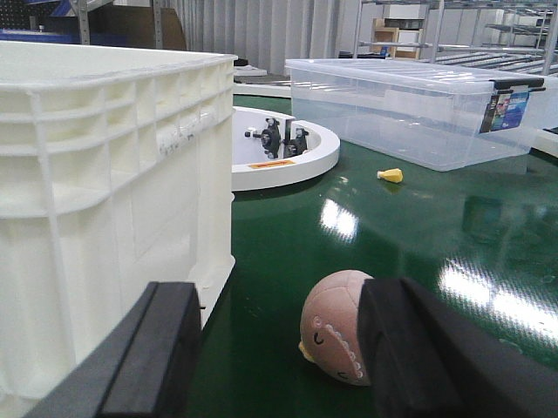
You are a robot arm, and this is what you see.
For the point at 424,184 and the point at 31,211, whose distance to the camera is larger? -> the point at 424,184
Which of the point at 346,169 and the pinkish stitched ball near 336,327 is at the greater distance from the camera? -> the point at 346,169
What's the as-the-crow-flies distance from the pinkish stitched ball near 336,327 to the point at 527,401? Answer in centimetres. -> ~23.9 cm
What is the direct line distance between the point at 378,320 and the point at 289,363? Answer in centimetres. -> ~24.9 cm
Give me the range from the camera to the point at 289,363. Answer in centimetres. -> ~32.7 cm
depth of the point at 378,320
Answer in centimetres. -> ~9.8 cm
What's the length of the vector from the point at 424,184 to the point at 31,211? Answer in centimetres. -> ~68.0 cm
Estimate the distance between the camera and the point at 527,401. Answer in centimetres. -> ~6.5 cm
